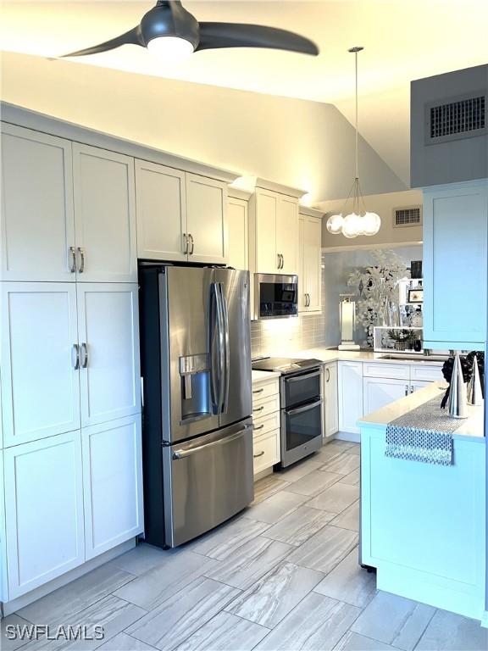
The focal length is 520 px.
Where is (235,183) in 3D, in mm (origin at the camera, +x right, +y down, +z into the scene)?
(-69, -1219, 4426)

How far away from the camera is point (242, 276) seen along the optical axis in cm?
361

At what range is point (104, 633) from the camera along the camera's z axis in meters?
2.38

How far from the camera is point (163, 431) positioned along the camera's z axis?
312 centimetres

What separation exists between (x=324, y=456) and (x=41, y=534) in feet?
9.93

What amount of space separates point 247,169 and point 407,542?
3.46m

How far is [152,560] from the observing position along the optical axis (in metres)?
3.06

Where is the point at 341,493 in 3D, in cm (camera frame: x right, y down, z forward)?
(77, 133, 406)

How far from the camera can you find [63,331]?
2.70 meters

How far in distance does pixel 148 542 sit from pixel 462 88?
309 cm

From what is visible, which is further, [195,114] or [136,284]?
[195,114]

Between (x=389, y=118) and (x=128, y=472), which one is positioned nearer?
(x=128, y=472)

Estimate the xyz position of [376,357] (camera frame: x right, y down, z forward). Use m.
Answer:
(1.39, 0.33, 5.40)

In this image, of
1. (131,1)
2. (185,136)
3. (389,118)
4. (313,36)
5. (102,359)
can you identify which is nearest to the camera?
(131,1)

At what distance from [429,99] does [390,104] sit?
2.89 metres

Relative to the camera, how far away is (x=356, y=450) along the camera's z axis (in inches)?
205

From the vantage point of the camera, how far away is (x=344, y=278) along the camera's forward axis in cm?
640

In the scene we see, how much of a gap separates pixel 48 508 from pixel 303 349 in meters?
3.72

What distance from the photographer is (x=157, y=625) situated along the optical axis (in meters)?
2.43

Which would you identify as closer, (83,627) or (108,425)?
(83,627)

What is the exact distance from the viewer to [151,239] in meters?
3.22

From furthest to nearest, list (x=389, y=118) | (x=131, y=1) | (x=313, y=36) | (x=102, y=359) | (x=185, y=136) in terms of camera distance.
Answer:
(x=389, y=118)
(x=185, y=136)
(x=313, y=36)
(x=102, y=359)
(x=131, y=1)

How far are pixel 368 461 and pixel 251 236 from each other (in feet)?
7.88
